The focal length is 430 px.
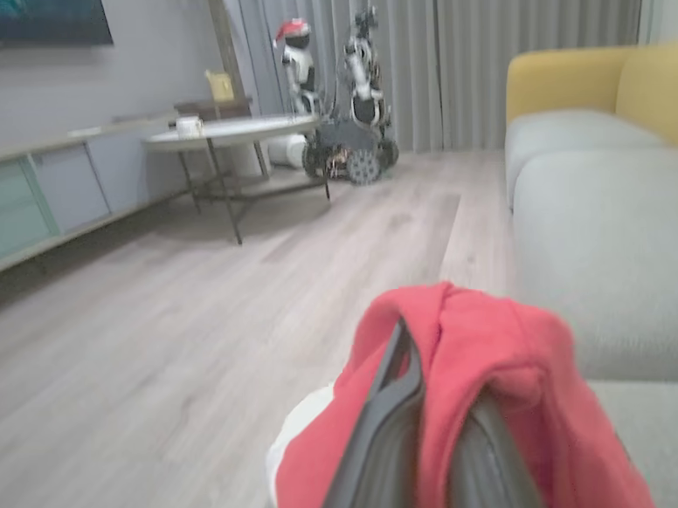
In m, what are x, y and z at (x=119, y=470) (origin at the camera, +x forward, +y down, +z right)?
(0.881, 0.421, -0.422)

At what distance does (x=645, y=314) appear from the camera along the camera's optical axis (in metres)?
0.46

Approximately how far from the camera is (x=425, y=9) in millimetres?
3218

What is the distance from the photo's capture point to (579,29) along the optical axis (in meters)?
2.89

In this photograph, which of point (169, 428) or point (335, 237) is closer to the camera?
point (169, 428)

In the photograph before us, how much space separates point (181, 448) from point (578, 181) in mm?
1048

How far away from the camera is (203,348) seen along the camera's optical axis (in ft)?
4.07

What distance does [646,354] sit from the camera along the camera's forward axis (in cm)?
42.7

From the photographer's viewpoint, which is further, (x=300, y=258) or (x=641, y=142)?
(x=300, y=258)

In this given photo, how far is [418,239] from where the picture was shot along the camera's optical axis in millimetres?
1745

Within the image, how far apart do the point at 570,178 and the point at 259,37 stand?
11.022 feet

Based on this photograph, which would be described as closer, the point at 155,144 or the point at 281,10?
the point at 155,144

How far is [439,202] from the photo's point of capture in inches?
86.79

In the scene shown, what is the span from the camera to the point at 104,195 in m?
2.07

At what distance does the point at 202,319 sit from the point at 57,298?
69.5 centimetres

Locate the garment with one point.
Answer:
[514, 363]

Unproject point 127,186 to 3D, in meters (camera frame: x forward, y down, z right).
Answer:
(2.173, -0.301, -0.942)

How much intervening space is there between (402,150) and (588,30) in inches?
64.65

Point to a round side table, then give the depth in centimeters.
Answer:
(233, 132), 189.8 centimeters
